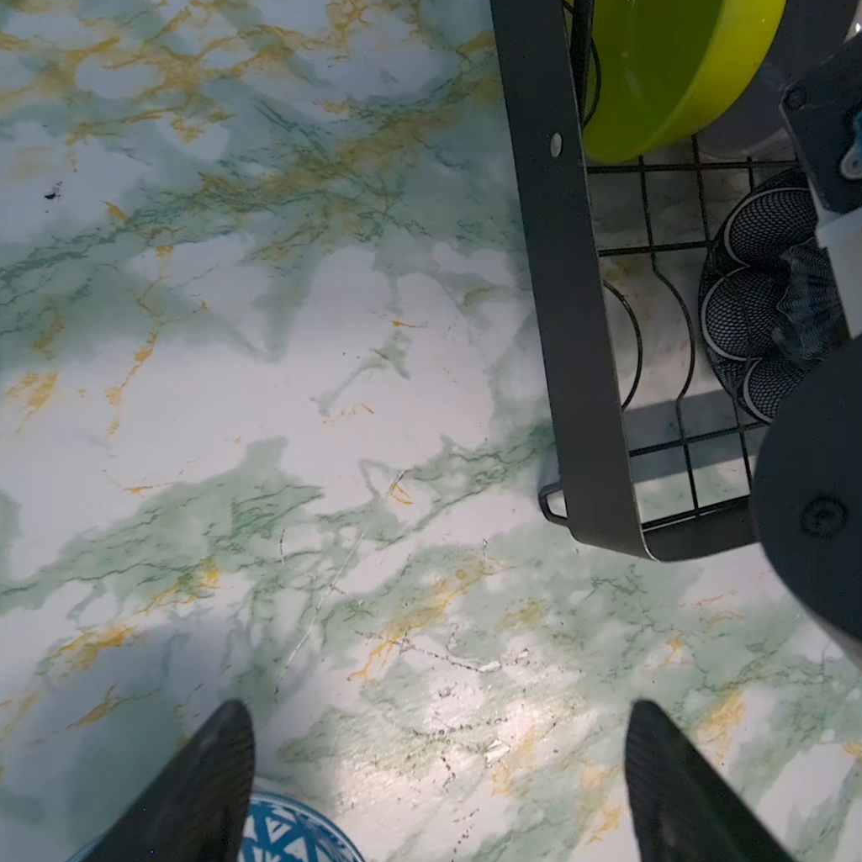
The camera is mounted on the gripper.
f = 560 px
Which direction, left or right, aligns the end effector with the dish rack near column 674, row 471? Right.
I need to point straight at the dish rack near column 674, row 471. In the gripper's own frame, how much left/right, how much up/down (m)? 0.132 metres to the right / 0.075 metres down.
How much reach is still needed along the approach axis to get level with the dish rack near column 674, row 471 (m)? 0.195 metres.
